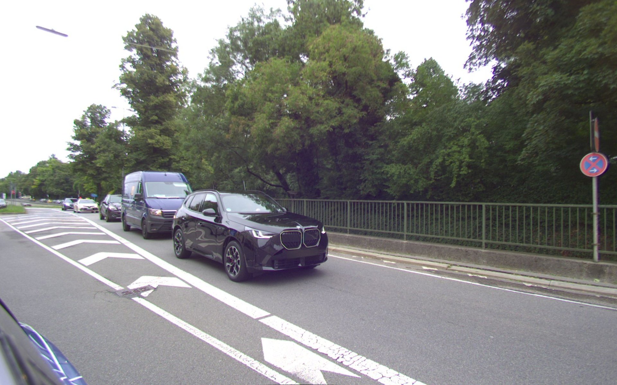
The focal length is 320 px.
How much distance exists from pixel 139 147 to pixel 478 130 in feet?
107

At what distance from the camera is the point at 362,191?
17746mm

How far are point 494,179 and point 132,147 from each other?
34.4 metres

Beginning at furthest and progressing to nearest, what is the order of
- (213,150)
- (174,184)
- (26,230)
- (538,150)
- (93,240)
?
(213,150) → (26,230) → (174,184) → (93,240) → (538,150)

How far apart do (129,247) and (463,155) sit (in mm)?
11305

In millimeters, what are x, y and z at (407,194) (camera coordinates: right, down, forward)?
(4739, 153, 14591)

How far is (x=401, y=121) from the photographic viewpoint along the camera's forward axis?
48.2 feet

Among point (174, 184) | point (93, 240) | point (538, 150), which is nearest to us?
point (538, 150)

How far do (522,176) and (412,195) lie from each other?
4.35 meters

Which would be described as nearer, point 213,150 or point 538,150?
point 538,150

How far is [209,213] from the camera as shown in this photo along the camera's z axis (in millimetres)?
6535

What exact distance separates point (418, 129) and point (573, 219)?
19.3 ft

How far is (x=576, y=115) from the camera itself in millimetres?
11148

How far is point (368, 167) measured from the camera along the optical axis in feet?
49.3

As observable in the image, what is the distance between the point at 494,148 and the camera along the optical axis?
1214 centimetres

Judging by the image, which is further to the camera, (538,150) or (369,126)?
(369,126)

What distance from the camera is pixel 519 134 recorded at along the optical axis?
1164cm

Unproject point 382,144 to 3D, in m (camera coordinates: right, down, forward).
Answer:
(3.60, -2.07, 14.66)

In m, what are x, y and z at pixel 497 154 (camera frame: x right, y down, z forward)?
(7.27, -1.35, 12.05)

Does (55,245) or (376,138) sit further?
(376,138)

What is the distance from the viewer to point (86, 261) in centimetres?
754

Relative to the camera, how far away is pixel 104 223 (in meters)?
19.4

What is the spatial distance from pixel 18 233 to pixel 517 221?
2057cm
